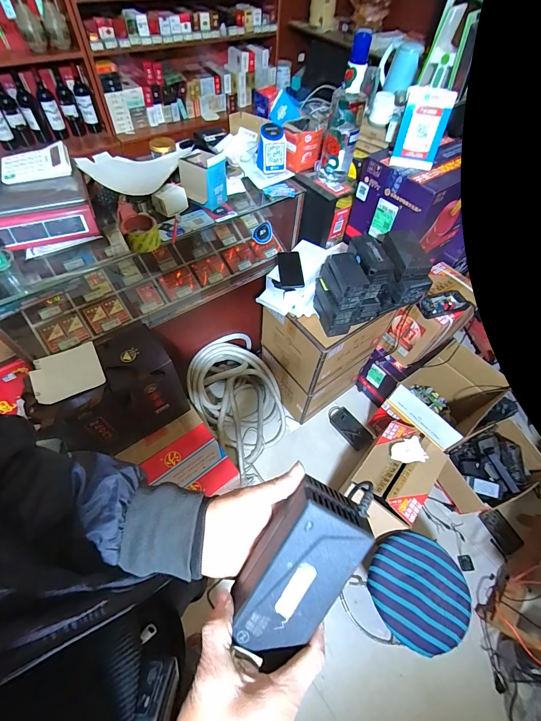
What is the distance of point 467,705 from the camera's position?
3.184 ft

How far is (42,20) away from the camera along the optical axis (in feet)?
4.217

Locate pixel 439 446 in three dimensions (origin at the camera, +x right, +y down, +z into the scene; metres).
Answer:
(0.630, 0.320, 1.142)

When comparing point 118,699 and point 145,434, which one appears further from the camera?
point 145,434

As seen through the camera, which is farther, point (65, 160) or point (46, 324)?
point (46, 324)

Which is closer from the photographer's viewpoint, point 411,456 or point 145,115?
point 411,456

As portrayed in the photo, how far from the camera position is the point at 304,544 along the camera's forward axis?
10.48 inches

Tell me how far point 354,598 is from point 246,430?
0.752 metres

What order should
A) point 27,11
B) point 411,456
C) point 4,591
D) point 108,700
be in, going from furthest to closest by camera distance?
point 27,11 > point 411,456 > point 108,700 > point 4,591

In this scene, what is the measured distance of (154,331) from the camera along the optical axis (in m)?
1.049

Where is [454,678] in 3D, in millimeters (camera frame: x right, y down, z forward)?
(611, 1057, 1019)

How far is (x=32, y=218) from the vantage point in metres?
0.757

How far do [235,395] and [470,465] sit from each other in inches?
41.45

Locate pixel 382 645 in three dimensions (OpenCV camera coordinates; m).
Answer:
(0.384, 0.976, 1.051)

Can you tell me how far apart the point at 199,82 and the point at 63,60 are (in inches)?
26.17

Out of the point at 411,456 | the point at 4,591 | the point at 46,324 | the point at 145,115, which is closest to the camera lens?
the point at 4,591

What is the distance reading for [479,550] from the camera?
4.005 ft

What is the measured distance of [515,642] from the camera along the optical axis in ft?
3.337

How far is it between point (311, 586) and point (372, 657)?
1.156m

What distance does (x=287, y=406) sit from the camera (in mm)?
1485

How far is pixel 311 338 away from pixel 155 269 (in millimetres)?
615

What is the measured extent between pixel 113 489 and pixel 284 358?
0.997 metres

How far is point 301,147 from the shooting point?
101.7 centimetres
